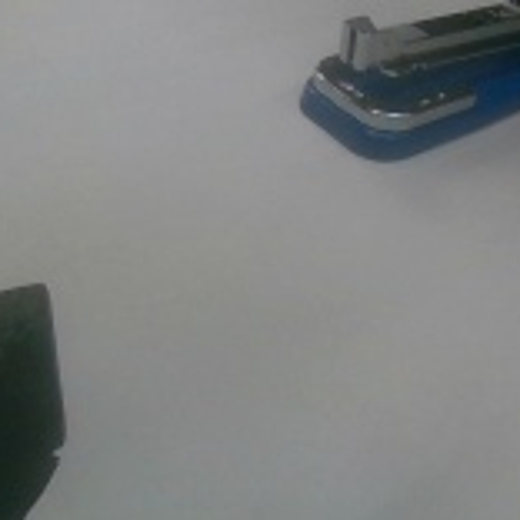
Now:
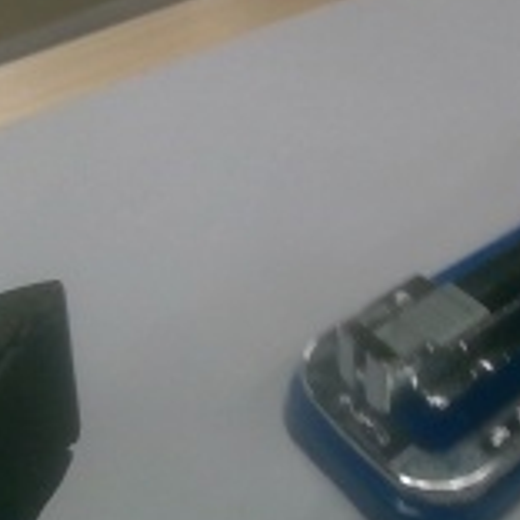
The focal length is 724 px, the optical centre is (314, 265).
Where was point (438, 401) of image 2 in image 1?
[390, 73]
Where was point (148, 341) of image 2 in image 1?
[216, 69]
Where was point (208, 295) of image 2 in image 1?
[254, 53]
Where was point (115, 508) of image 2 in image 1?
[198, 129]
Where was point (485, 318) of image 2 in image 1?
[424, 38]
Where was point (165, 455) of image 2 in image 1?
[228, 113]
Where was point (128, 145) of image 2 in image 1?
out of view
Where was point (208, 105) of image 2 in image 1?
out of view
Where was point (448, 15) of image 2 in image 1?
out of view
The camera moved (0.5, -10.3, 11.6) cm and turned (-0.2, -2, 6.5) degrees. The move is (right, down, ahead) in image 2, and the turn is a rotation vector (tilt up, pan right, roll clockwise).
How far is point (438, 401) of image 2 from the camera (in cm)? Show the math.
Match in image 1: (390, 73)
Lens distortion: small
With the camera's turn undone = (390, 73) rotated by (0.2, 2, -6.5) degrees = (393, 61)
Disparity in y = 61 - 401 = -340 px
Pixels from centre = 61 - 265 = -204 px
Depth = (focal length * move down - pixels from centre * move ahead) / disparity = (724 * (-10.3) - (-204) * 11.6) / (-340) = (-7457.2 - (-2366.4)) / (-340) = -5090.8 / (-340) = 15.0 cm
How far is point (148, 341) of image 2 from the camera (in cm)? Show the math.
Match in image 1: (216, 69)
Lens distortion: small
With the camera's turn undone = (216, 69) rotated by (0.2, 2, -6.5) degrees = (220, 78)
Disparity in y = 78 - 341 = -263 px
Pixels from centre = 78 - 265 = -187 px
Depth = (focal length * move down - pixels from centre * move ahead) / disparity = (724 * (-10.3) - (-187) * 11.6) / (-263) = (-7457.2 - (-2169.2)) / (-263) = -5288 / (-263) = 20.1 cm
